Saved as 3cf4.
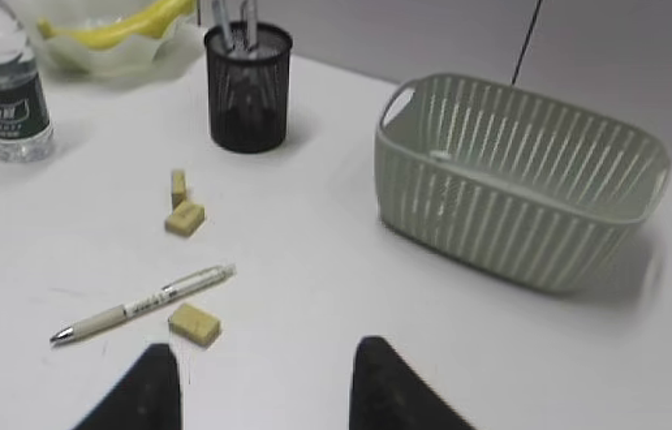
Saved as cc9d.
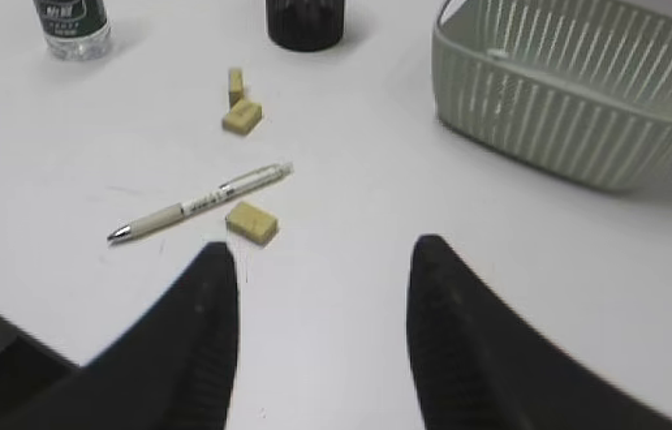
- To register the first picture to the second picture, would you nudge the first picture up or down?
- Up.
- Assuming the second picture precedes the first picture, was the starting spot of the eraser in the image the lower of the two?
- No.
